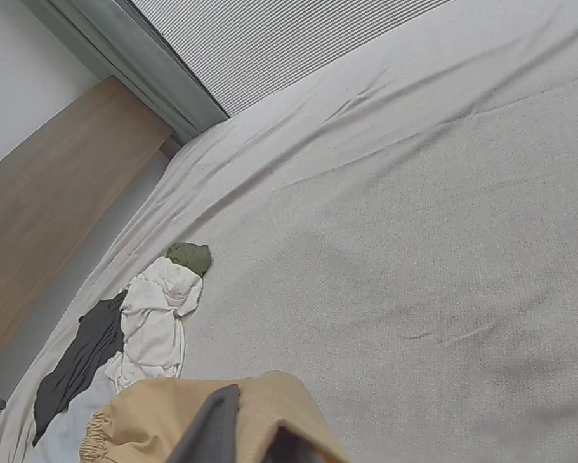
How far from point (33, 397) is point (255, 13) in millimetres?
1408

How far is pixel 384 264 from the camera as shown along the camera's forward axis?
0.35 metres

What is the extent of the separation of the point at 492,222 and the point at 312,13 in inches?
42.63

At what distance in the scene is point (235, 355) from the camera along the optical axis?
38.6 centimetres

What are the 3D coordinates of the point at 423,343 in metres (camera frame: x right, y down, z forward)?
(0.115, 0.095, 0.267)

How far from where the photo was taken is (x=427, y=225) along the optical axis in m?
0.35

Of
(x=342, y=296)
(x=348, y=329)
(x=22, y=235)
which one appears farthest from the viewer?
(x=22, y=235)

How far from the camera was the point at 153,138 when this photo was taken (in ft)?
4.35

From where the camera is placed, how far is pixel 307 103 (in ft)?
2.82

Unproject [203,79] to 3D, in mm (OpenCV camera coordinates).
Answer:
(-362, -663, 1316)

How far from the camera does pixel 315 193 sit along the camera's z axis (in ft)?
1.72

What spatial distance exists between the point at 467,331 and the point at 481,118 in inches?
11.78

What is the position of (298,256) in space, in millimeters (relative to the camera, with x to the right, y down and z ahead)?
(13, 33, 445)

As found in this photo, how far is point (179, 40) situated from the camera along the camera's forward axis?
1.22 meters

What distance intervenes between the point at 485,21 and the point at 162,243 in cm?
89.3

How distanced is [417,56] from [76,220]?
3.685 ft

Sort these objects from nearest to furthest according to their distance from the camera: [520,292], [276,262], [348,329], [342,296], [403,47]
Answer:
1. [520,292]
2. [348,329]
3. [342,296]
4. [276,262]
5. [403,47]

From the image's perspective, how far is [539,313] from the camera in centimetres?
22.1

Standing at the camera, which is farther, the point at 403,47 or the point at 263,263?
the point at 403,47

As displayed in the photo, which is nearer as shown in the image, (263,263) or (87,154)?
(263,263)

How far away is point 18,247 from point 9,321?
0.23 metres

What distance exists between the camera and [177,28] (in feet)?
3.87

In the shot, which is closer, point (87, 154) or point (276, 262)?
point (276, 262)
